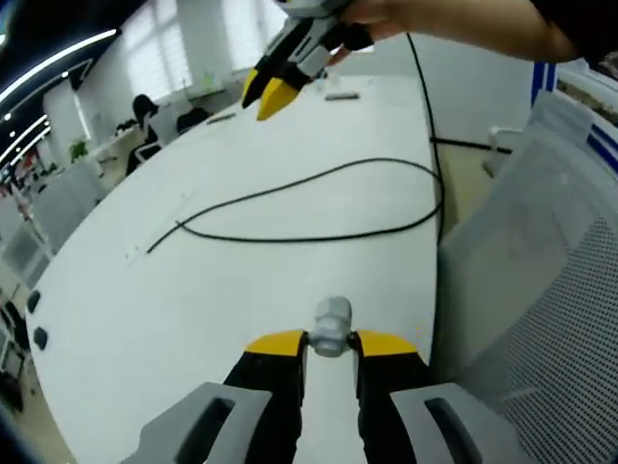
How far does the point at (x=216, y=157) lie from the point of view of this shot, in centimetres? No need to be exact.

Around 72 centimetres

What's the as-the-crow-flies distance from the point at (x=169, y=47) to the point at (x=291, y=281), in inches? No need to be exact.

Around 132 inches

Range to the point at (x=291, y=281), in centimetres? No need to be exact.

Around 33 centimetres

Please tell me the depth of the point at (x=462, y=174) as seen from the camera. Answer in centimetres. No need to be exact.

Around 170 centimetres

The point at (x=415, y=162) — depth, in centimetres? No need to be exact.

Around 51 centimetres

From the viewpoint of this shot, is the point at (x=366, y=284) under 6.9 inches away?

No

